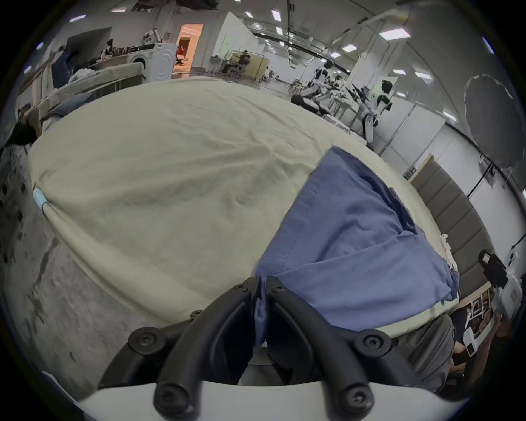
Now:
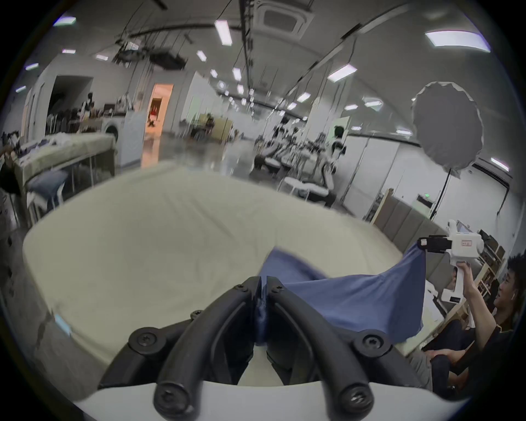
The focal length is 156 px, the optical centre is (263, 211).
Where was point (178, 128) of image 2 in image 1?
[209, 64]
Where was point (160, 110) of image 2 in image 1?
[189, 48]
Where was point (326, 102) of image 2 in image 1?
[374, 59]
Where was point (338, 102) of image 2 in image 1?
[387, 61]
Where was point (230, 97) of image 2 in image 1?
[266, 39]
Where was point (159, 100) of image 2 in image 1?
[187, 40]
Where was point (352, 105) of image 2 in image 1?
[400, 70]
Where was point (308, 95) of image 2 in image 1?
[355, 48]
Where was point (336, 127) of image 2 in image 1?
[384, 82]
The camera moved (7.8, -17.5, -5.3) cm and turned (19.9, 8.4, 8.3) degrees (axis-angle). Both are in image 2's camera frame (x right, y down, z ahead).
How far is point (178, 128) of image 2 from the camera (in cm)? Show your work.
Match in image 1: (209, 64)
Lens distortion: too large to triangulate
Estimated depth ≈ 561.3 cm
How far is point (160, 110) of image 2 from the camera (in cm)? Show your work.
Match in image 1: (189, 48)
Lens distortion: too large to triangulate
Estimated depth ≈ 517.2 cm
